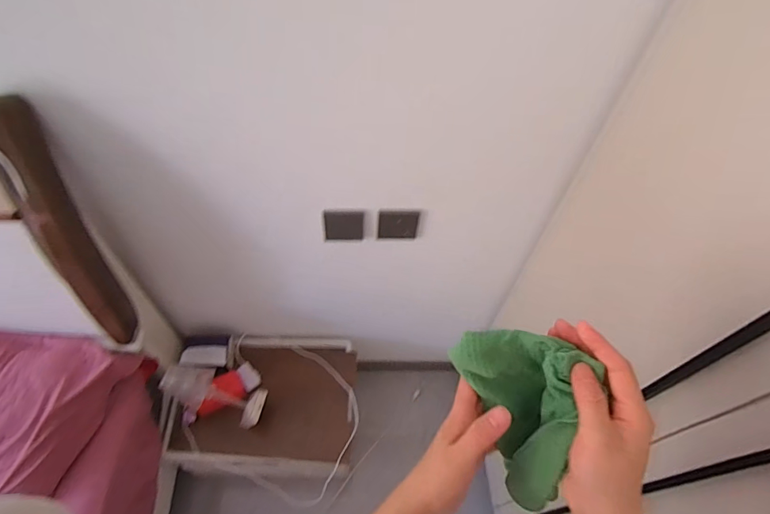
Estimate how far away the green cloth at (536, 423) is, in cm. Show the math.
Edges: (528, 331), (528, 511)
Real span: about 16.4 cm
Span in the image = 511 - 331 = 180 px
Focal length: about 440 px
Distance = focal length * real span / span in the image = 440 * 16.4 / 180 = 40.1 cm
